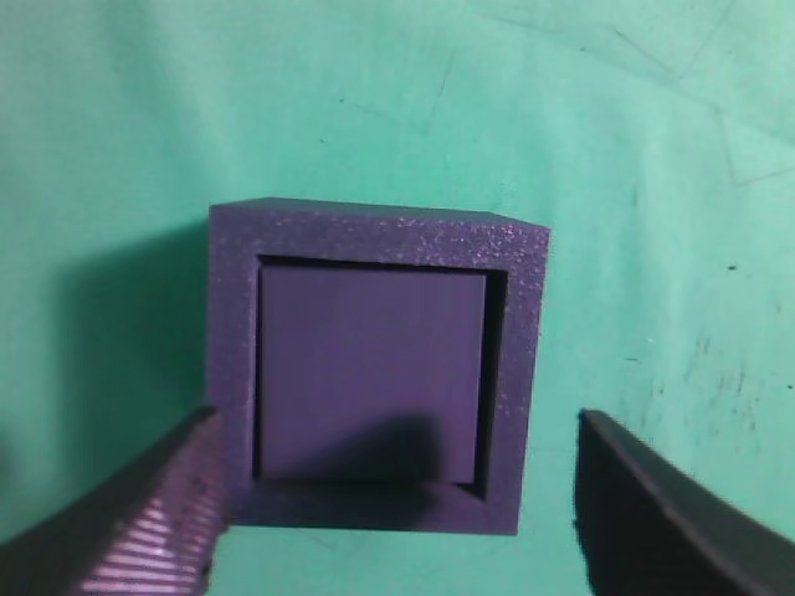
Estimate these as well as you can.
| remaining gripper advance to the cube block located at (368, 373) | 3.1 cm |
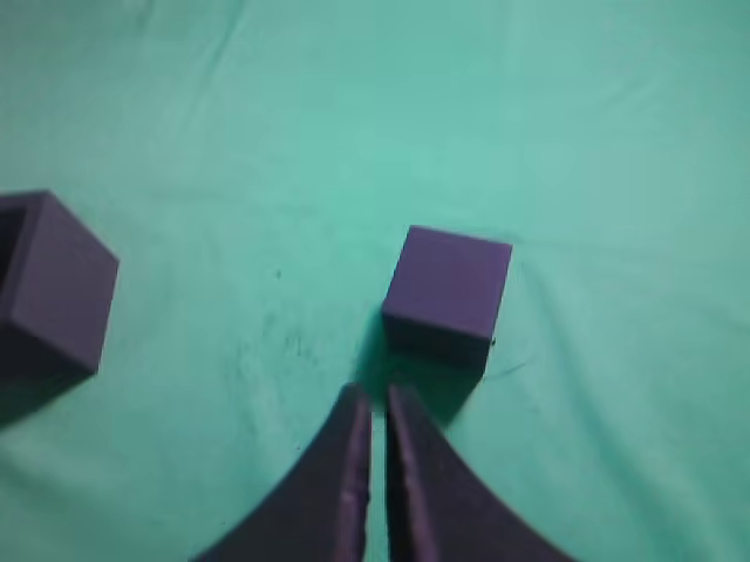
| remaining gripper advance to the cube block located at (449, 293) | 14.9 cm |
